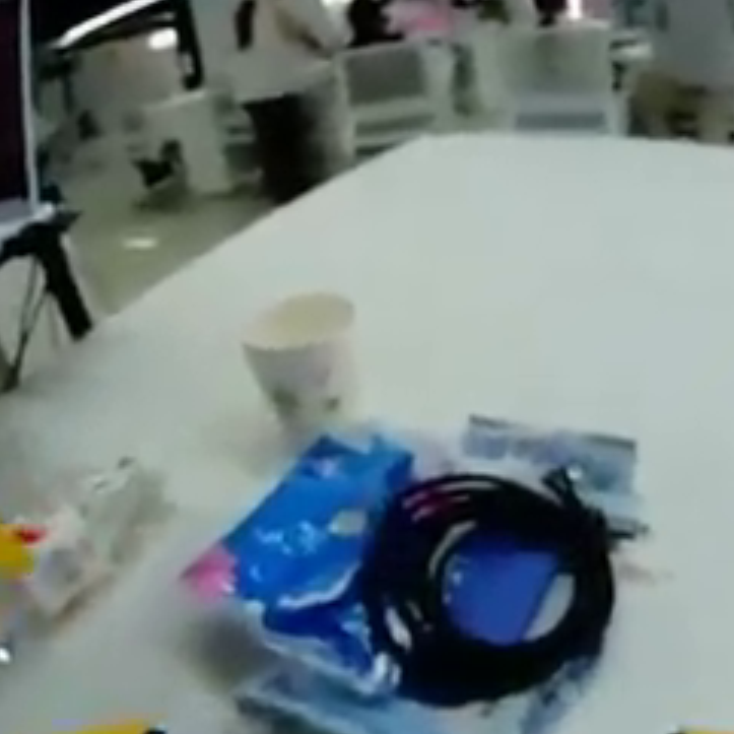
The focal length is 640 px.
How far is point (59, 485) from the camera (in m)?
0.420
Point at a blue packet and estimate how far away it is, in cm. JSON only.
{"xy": [309, 540], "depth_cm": 30.9}
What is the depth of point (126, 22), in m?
3.994
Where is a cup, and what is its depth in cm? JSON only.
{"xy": [306, 357], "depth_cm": 35.4}
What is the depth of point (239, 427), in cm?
44.4
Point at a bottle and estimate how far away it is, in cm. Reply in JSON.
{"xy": [80, 540], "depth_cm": 31.4}
